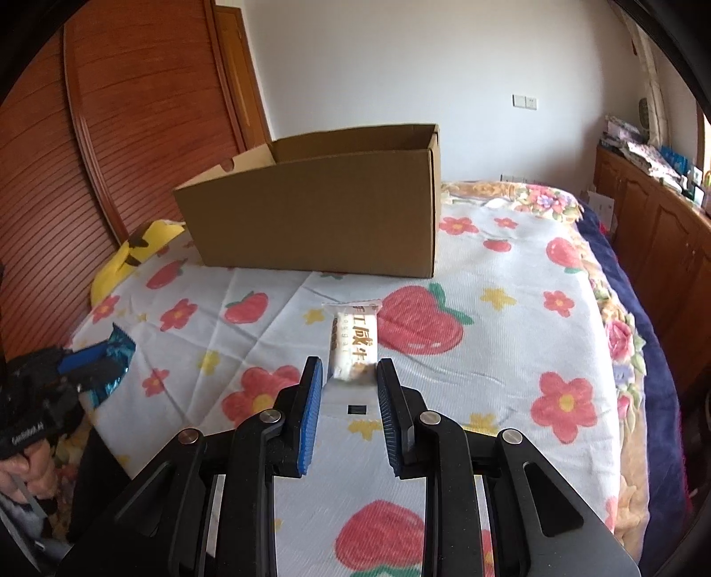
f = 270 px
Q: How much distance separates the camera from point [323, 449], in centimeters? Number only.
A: 14.6
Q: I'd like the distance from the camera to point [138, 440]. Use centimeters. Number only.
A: 15.1
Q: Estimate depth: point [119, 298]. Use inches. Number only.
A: 13.3
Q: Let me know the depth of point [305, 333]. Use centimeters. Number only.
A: 22.5
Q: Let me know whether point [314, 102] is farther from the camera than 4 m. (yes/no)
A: No.
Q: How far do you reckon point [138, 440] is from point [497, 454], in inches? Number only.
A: 9.7
